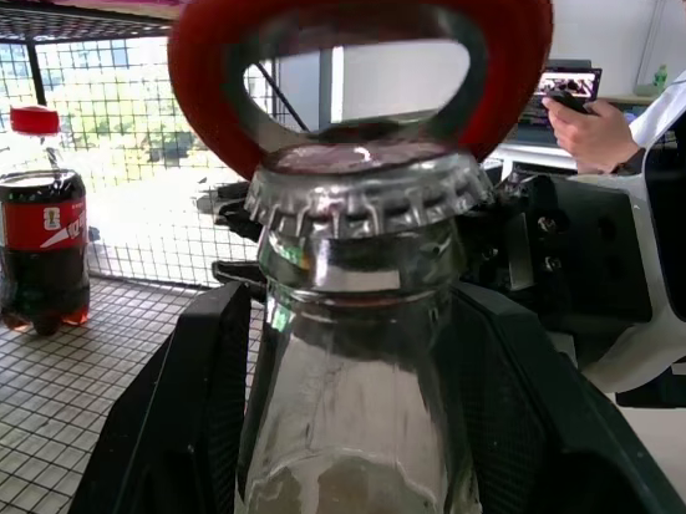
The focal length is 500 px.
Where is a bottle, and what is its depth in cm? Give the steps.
Pixel: (40, 232)
Edges: (33, 106), (44, 333)
Size in pixels = sqrt((44 - 33)^2 + (333 - 106)^2) = 227 px
Actual size: about 15.8 cm
Depth = focal length * actual size / size in pixels = 500 * 15.8 / 227 = 34.8 cm
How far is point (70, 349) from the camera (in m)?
0.34
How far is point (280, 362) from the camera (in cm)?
8.6
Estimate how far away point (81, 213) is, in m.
0.35
